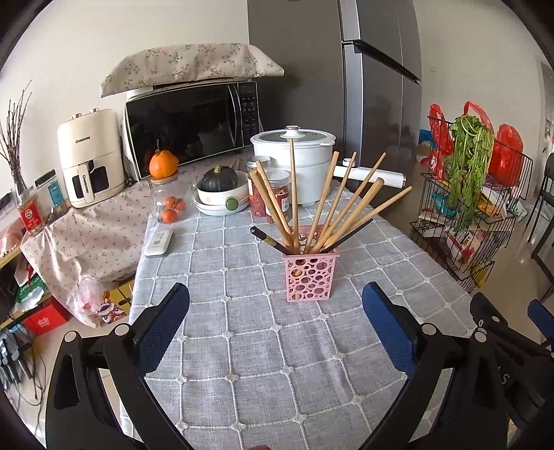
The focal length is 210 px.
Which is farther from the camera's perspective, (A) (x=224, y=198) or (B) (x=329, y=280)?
(A) (x=224, y=198)

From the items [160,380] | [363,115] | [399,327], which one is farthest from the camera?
[363,115]

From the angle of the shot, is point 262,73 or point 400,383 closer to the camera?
point 400,383

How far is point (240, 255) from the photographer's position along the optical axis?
42.6 cm

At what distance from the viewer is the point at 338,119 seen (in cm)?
65.5

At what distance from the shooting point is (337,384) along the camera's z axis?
0.668ft

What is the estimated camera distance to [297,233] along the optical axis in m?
0.300

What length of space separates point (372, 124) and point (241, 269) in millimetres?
647

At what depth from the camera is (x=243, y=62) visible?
1.776ft

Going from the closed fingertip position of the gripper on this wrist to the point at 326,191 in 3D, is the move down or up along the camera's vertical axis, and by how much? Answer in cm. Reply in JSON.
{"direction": "up", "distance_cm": 8.5}

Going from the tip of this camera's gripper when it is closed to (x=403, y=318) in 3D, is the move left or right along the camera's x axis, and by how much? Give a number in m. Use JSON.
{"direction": "right", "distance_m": 0.053}

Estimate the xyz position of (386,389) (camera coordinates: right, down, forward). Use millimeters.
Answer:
(137, 204, 180)

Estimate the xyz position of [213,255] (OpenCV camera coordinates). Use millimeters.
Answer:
(-131, 61, 429)

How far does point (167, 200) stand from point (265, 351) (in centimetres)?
46.6

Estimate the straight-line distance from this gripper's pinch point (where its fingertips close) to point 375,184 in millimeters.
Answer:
137

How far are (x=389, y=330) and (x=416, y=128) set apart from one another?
137.9cm

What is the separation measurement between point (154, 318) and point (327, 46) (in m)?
0.836

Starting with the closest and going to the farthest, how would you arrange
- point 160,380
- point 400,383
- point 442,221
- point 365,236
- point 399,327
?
point 399,327
point 400,383
point 160,380
point 365,236
point 442,221

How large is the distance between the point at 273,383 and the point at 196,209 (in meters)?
0.506

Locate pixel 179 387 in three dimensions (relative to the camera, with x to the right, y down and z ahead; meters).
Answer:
(-0.127, 0.213, 0.199)

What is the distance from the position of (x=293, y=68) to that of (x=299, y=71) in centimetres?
3.5

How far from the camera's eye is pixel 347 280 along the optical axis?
1.167ft

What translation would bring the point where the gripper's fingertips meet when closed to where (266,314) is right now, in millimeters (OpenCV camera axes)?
(-16, 101, 180)

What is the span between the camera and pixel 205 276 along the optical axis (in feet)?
1.248

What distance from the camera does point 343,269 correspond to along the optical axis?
379mm

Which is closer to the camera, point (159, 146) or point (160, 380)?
point (160, 380)

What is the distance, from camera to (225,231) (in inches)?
19.74
